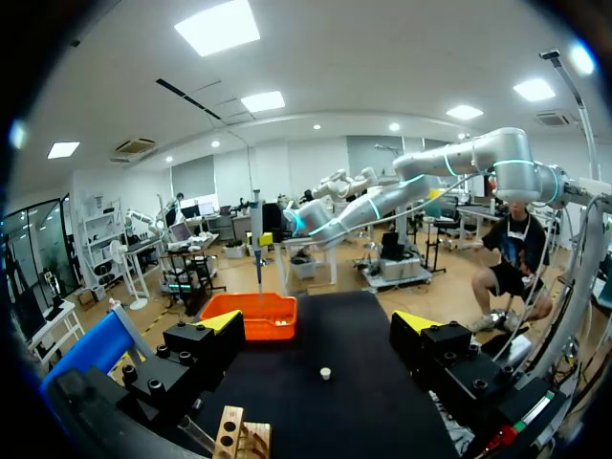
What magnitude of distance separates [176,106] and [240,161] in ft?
10.223

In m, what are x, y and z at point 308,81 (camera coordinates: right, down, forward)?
(-0.100, -2.077, 2.086)

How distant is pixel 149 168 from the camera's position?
3.962 m

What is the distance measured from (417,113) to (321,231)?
13.299 ft

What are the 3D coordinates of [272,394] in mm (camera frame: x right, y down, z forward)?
(-97, 344, 346)

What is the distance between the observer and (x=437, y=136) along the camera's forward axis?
446.8cm

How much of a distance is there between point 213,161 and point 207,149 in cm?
68.3

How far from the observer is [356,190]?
1682mm

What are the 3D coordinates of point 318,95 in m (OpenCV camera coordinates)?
(0.045, -2.212, 2.548)

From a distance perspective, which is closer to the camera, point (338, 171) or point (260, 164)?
point (338, 171)

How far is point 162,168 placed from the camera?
4.504 m

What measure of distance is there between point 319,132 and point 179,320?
4722 mm

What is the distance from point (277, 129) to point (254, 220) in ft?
13.548

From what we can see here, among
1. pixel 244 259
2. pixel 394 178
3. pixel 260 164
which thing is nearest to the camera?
pixel 394 178

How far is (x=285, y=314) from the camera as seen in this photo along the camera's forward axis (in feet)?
2.136

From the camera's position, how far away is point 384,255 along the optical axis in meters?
2.210

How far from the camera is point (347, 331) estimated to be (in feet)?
1.809

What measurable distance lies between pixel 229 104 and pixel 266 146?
96.41 inches

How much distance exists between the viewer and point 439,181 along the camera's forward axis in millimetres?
4816

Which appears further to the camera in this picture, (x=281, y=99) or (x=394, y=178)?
(x=281, y=99)

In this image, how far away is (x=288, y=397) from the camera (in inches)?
13.33

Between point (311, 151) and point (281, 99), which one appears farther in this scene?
point (311, 151)

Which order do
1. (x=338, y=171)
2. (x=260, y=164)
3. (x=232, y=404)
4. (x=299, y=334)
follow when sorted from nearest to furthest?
1. (x=232, y=404)
2. (x=299, y=334)
3. (x=338, y=171)
4. (x=260, y=164)
